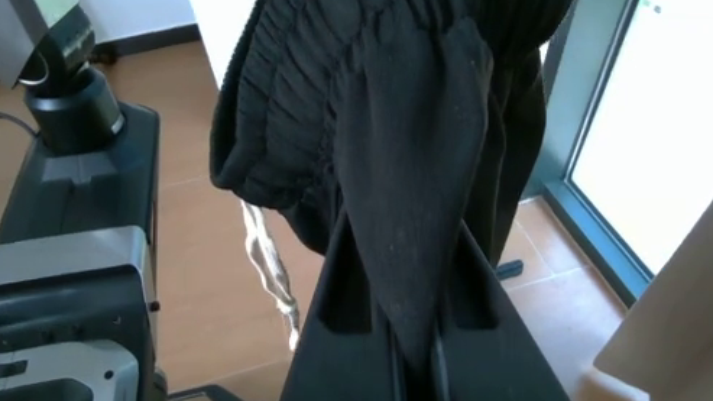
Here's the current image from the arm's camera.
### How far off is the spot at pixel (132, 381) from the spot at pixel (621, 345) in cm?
114.2 centimetres

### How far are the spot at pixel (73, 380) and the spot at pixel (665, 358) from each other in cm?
117.1 centimetres

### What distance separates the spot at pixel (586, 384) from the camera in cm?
119.7 centimetres

